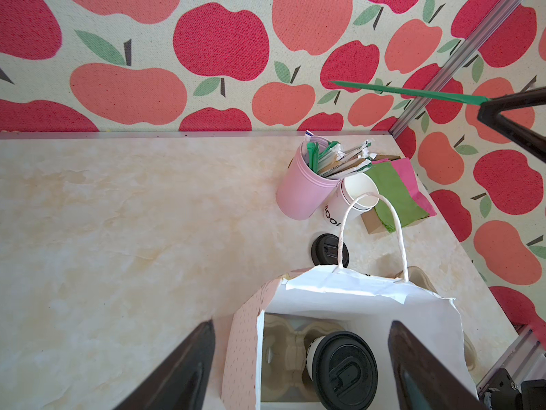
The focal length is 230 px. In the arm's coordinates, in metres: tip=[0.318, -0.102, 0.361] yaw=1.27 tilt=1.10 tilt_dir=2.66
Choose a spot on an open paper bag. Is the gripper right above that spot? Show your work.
Open paper bag: at (350, 298)
Going straight down, the gripper lands at: (254, 348)
Error right in the picture ~ 0.128 m
Error up in the picture ~ 0.056 m
Picture right, in the arm's axes = (cos(yaw), sin(yaw)) = (cos(1.27), sin(1.27)) = (0.296, 0.955)
Picture up, in the arm's axes = (-sin(yaw), cos(yaw)) = (-0.955, 0.296)
Move = error right * picture right + error up * picture up = 0.128 * (0.296, 0.955) + 0.056 * (-0.955, 0.296) = (-0.016, 0.139) m
Goal = tip + move = (0.318, -0.102) + (-0.016, 0.139) = (0.302, 0.037) m
Length of the move = sqrt((-0.016)**2 + 0.139**2) = 0.140 m
Lined up (within 0.02 m)? 0.140 >= 0.02, so no
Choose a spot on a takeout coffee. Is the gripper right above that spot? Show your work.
Takeout coffee: at (344, 372)
Going straight down, the gripper lands at: (254, 348)
Error right in the picture ~ 0.139 m
Error up in the picture ~ -0.016 m
Picture right, in the arm's axes = (cos(yaw), sin(yaw)) = (cos(1.27), sin(1.27)) = (0.296, 0.955)
Picture up, in the arm's axes = (-sin(yaw), cos(yaw)) = (-0.955, 0.296)
Move = error right * picture right + error up * picture up = 0.139 * (0.296, 0.955) + (-0.016) * (-0.955, 0.296) = (0.056, 0.128) m
Goal = tip + move = (0.318, -0.102) + (0.056, 0.128) = (0.374, 0.026) m
Length of the move = sqrt(0.056**2 + 0.128**2) = 0.140 m
Lined up (within 0.02 m)? 0.140 >= 0.02, so no
